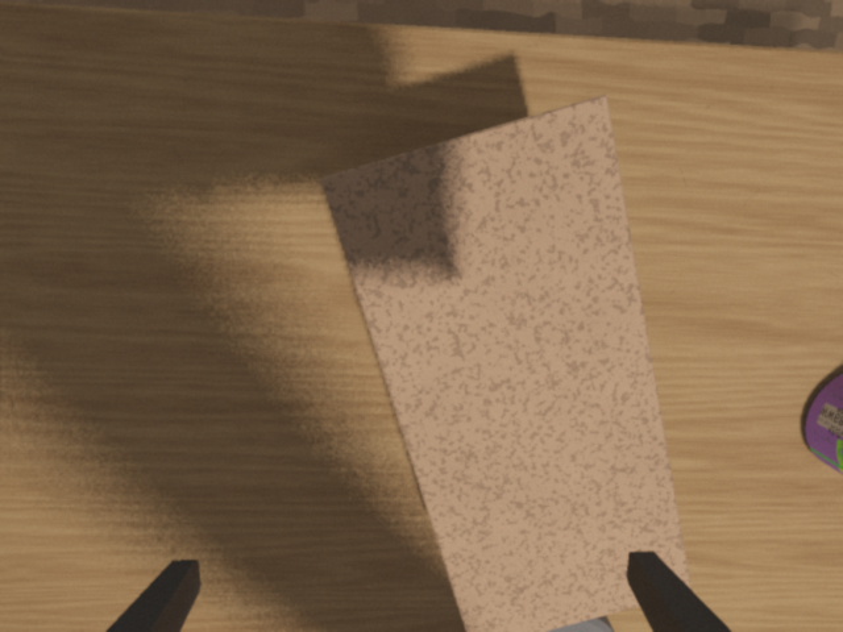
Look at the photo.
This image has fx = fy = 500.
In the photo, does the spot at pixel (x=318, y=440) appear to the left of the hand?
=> Yes.
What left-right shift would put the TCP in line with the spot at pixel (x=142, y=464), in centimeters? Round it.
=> Left by 15 centimeters.
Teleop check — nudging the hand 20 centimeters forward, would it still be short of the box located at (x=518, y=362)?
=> No.
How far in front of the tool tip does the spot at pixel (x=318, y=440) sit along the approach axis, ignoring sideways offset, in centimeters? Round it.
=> About 19 centimeters.
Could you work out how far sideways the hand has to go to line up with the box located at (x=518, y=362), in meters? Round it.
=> Right by 0.04 meters.
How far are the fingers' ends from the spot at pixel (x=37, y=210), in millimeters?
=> About 267 millimeters.
